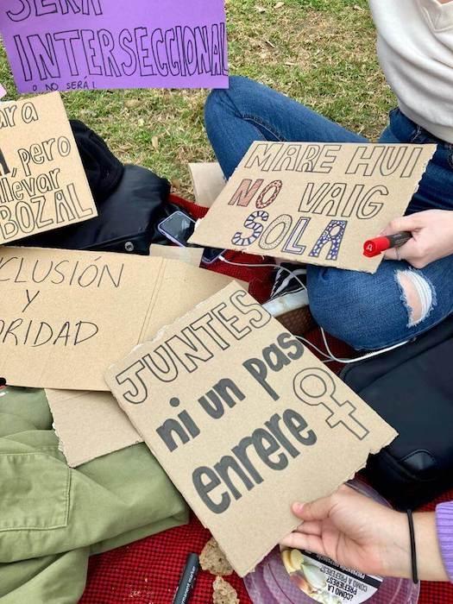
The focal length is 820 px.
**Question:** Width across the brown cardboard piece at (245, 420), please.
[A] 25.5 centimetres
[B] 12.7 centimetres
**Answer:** A

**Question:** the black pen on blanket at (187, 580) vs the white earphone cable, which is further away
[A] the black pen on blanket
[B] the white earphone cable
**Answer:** B

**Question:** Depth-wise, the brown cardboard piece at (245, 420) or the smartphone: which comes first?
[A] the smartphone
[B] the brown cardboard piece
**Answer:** B

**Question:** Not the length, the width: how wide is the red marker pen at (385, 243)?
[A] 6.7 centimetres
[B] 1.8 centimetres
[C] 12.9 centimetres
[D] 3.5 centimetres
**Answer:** B

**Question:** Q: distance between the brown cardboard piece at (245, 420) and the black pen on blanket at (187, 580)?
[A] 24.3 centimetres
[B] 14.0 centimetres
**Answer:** A

